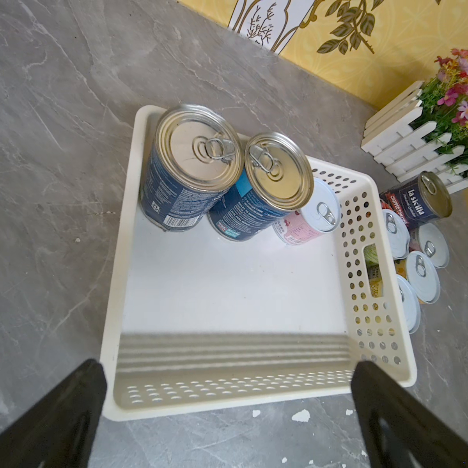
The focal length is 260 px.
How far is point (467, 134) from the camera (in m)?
0.44
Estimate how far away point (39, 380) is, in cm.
23.0
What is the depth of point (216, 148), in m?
0.25
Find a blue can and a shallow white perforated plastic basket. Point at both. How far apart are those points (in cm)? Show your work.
Blue can: at (273, 189), depth ≈ 26.3 cm
Shallow white perforated plastic basket: at (252, 322), depth ≈ 32.7 cm
Difference in the image plane ≈ 14.8 cm
Depth difference = 32.7 − 26.3 = 6.4 cm
Total distance = √(difference in the image plane² + depth difference²) = √(14.8² + 6.4²) = 16.1 cm
